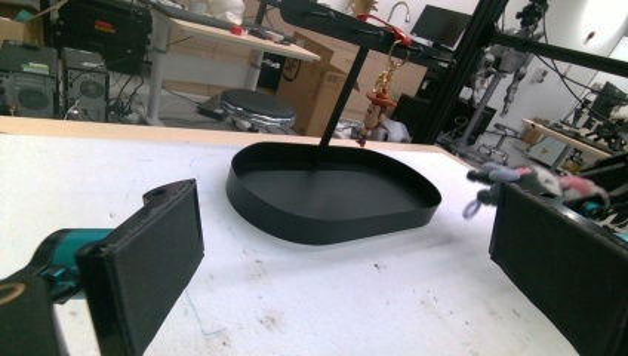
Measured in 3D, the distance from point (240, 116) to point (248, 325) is 106.5 centimetres.
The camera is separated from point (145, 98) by 197.6 centimetres.
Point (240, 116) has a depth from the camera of 119.7 centimetres.
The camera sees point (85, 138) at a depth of 33.7 centimetres.
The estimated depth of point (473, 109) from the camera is 361.2 centimetres.
